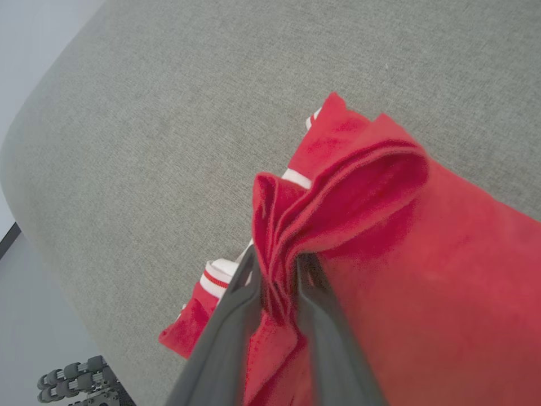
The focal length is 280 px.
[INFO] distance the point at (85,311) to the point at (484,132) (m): 0.304
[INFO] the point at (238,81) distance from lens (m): 0.220
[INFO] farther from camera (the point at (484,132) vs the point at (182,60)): point at (182,60)
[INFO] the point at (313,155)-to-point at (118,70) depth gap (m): 0.143
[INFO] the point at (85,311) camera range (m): 0.222
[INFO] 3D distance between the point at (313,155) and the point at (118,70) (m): 0.252
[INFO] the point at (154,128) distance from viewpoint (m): 0.236
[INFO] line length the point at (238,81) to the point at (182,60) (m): 0.071
